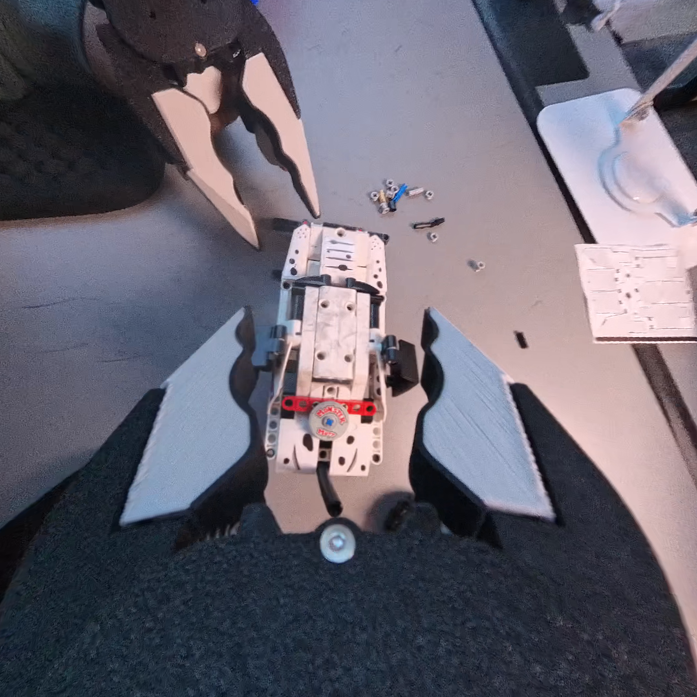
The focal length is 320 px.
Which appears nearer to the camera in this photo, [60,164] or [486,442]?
[486,442]

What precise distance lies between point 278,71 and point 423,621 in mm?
270

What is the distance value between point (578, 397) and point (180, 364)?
35.7 cm

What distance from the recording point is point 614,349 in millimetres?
321

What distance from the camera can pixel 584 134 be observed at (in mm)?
359

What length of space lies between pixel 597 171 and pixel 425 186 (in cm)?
20.6

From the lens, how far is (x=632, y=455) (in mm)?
307

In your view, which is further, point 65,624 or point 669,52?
point 669,52

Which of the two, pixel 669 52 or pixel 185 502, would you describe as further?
pixel 669 52

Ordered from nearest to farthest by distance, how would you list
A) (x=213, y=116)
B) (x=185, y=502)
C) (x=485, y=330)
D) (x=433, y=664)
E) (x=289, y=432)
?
(x=433, y=664)
(x=185, y=502)
(x=289, y=432)
(x=213, y=116)
(x=485, y=330)

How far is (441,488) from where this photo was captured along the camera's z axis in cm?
7.0

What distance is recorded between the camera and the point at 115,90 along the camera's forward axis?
21.5 centimetres

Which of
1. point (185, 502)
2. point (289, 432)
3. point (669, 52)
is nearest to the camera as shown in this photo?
point (185, 502)

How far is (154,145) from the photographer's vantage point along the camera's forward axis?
0.249 metres

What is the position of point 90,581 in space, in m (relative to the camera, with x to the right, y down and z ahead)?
(-0.041, 0.037, 0.051)

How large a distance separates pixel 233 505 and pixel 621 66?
0.624 meters

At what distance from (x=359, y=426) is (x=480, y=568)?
10.0 centimetres

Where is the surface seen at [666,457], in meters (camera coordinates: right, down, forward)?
(0.303, 0.103, 0.312)

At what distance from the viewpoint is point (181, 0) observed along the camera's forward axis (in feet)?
0.533

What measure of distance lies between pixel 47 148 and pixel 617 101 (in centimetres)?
58.7

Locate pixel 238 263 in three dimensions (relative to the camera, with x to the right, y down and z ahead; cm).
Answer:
(-9.5, -7.4, 26.8)

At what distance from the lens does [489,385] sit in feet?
0.301

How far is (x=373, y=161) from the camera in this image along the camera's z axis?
308mm
